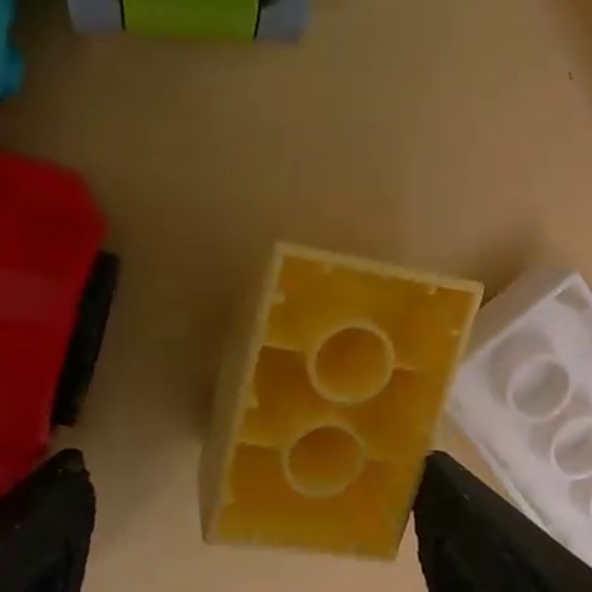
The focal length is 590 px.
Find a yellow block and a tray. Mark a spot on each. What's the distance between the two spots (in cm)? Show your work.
Yellow block: at (337, 370), depth ≈ 8.7 cm
Tray: at (471, 120), depth ≈ 10.3 cm
Difference across the image ≈ 4.9 cm
Depth difference = 10.3 − 8.7 = 1.6 cm
Distance = √(difference across the image² + depth difference²) = √(4.9² + 1.6²) = 5.2 cm
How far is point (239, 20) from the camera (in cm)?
8.0
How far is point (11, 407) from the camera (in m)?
0.082
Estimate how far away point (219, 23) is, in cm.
8.0
